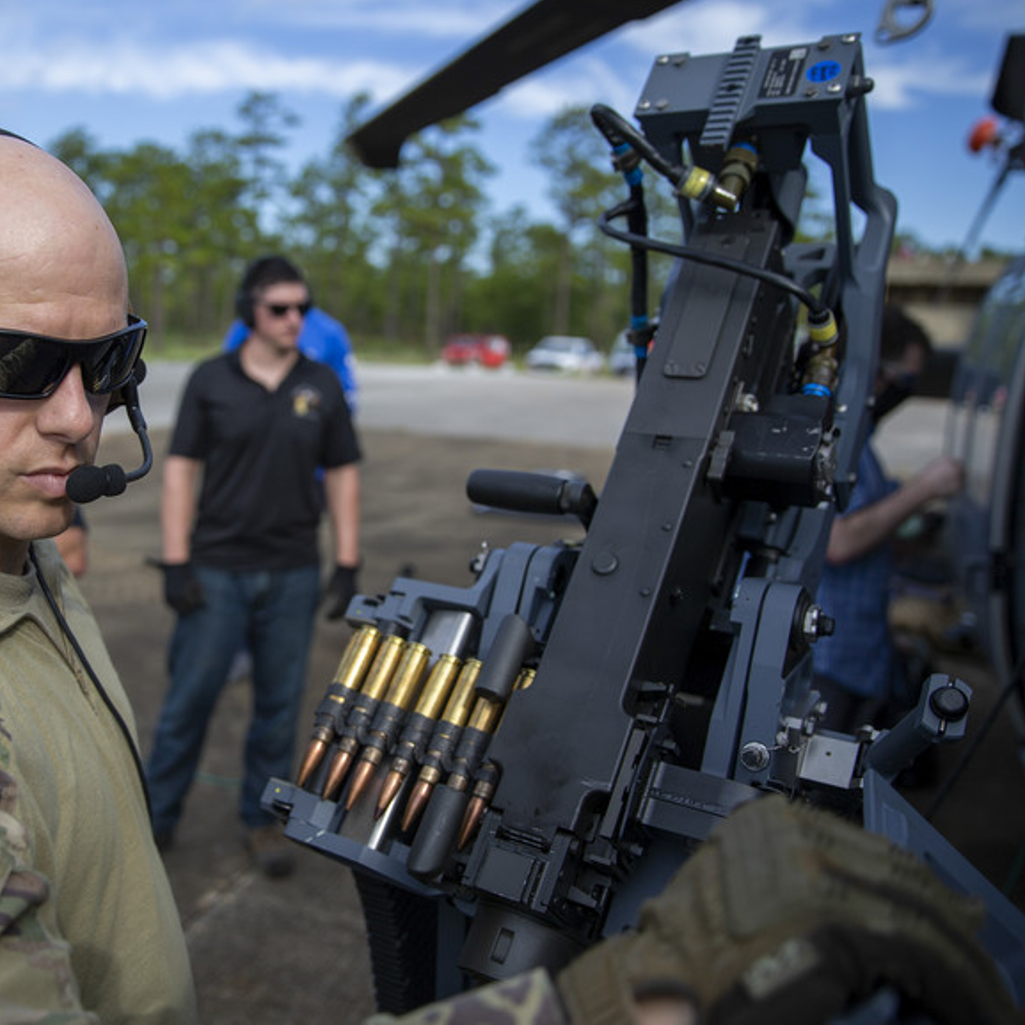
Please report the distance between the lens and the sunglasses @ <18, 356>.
72.5 cm
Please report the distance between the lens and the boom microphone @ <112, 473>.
79.1 cm
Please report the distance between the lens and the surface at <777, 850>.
52.4 cm
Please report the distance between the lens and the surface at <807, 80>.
90.7 cm
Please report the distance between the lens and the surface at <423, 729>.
82.4 cm
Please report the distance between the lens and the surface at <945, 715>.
76.7 cm
